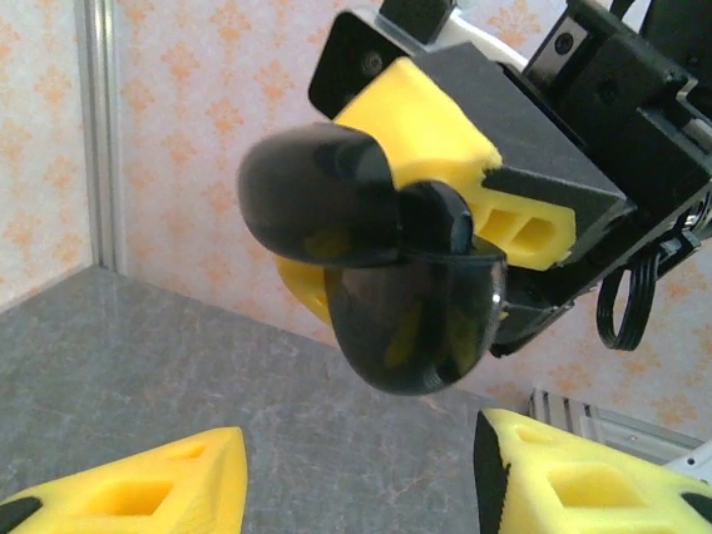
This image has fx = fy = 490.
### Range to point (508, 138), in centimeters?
I'd estimate 9.8 centimeters.

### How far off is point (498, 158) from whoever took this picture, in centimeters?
About 9.1 centimeters.

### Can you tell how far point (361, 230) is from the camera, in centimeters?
About 7.9 centimeters.

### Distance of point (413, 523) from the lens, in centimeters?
Depth: 50.1 centimeters.

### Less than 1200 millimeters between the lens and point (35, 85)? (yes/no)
Yes

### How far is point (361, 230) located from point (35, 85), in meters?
That's roughly 0.730 meters.

